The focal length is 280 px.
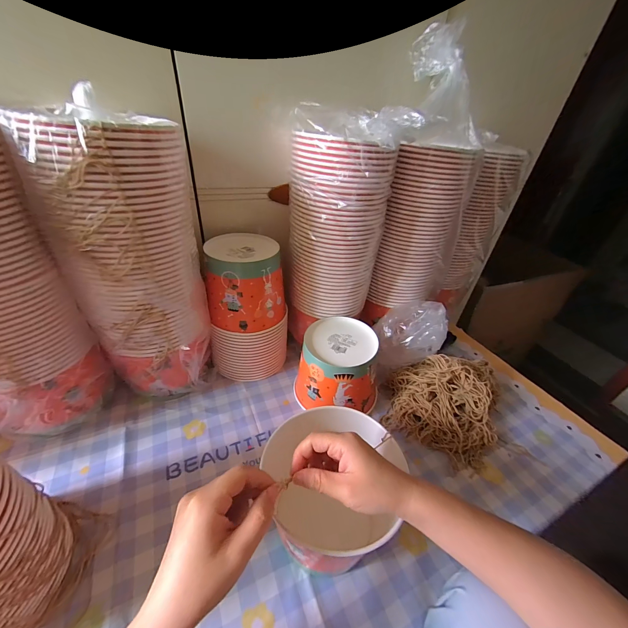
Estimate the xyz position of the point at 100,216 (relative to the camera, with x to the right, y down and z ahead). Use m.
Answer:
(-0.235, -0.107, 0.309)

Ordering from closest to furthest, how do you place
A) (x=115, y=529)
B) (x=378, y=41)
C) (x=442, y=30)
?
(x=115, y=529), (x=442, y=30), (x=378, y=41)

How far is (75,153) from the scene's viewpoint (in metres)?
0.274

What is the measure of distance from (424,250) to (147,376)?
543mm

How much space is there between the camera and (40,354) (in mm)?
373

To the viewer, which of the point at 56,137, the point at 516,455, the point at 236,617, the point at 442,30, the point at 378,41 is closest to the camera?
the point at 56,137

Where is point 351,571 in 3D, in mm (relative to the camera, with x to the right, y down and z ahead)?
(47, 324, 353)

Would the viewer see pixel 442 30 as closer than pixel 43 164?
No

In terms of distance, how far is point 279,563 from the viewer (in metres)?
0.353

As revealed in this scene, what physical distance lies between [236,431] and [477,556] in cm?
37.1

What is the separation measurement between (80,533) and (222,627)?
0.213 m

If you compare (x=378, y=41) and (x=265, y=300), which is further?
(x=378, y=41)

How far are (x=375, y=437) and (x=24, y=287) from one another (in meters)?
0.478

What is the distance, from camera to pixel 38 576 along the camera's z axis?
29.4 centimetres

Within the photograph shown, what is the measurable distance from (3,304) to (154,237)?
0.188 m

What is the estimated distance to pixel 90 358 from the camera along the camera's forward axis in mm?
434

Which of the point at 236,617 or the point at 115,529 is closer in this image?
the point at 236,617

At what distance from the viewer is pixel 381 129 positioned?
0.370 metres

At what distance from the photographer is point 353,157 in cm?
38.9

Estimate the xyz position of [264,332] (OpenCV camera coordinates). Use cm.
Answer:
(-9.6, 3.6, 53.8)

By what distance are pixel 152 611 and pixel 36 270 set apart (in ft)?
1.234

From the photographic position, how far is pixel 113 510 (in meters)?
0.381

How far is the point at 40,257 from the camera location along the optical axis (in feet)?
1.117
